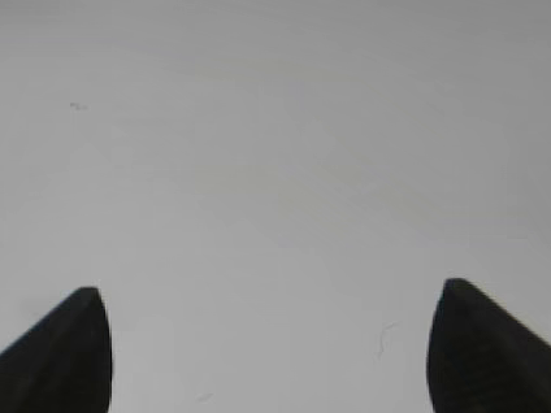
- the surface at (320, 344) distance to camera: 34.0 cm
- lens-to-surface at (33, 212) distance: 38.2 cm
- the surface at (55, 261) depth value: 36.1 cm
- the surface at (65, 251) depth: 36.6 cm
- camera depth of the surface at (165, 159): 41.3 cm
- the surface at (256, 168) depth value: 41.3 cm
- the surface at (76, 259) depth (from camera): 36.3 cm
